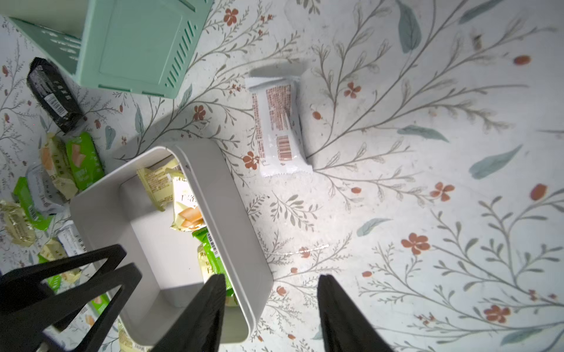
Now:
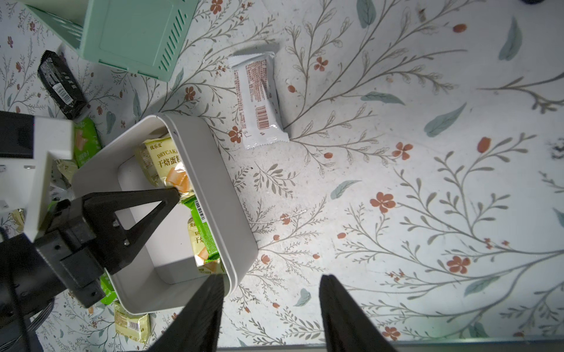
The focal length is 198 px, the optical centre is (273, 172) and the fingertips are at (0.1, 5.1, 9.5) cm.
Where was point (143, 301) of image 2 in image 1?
[150, 329]
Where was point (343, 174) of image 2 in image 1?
[372, 211]
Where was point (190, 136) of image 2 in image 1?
[203, 167]
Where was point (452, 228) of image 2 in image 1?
[493, 276]
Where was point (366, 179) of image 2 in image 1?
[398, 219]
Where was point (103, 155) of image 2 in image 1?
[106, 181]
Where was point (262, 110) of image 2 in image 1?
[284, 140]
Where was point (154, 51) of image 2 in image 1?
[161, 68]
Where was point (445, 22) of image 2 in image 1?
[505, 52]
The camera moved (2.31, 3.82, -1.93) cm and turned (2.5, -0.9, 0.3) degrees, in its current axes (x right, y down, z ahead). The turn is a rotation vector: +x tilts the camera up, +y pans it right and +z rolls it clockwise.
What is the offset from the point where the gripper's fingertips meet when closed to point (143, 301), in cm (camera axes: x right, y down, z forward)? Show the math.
Match in image 1: (150, 329)
Lens distortion: small
Without the rotation = (150, 329) rotated by (-2.5, 0.9, -0.3) degrees = (151, 343)
Parallax in y = 343 - 301 = 42 px
Pixels from centre = 343 - 172 = 171 px
Depth = (focal length * move down - pixels from centre * move ahead) / parallax = (198 * 3.82 - 171 * (-1.93)) / 42 = (756.36 - (-330.03)) / 42 = 1086.39 / 42 = 25.9 cm
Right of the camera: about -17.0 cm
Down from the camera: about 15.9 cm
From the fingertips = (right, down, depth) - fingertips = (-17.0, 15.9, 25.9) - (0.1, 5.1, 9.5) = (-17.1, 10.8, 16.4) cm
Would the fingertips close on that exact spot? no
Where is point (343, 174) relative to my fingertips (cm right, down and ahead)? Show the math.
Match in image 1: (372, 211)
Lens distortion: small
Without the rotation = (372, 211) rotated by (-2.5, 0.9, -0.3) degrees = (377, 220)
Parallax in y = 220 - 174 = 46 px
Pixels from centre = 220 - 172 = 48 px
Depth = (focal length * move down - pixels from centre * move ahead) / parallax = (198 * 3.82 - 48 * (-1.93)) / 46 = (756.36 - (-92.64)) / 46 = 849 / 46 = 18.5 cm
Right of the camera = (x - centre x) * depth / focal length = (343 - 273) * 18.5 / 198 = 6.5 cm
Down from the camera = (y - centre y) * depth / focal length = (174 - 172) * 18.5 / 198 = 0.2 cm
From the fingertips = (right, down, depth) - fingertips = (6.5, 0.2, 18.5) - (0.1, 5.1, 9.5) = (6.4, -4.9, 9.0) cm
Would the fingertips close on that exact spot? no
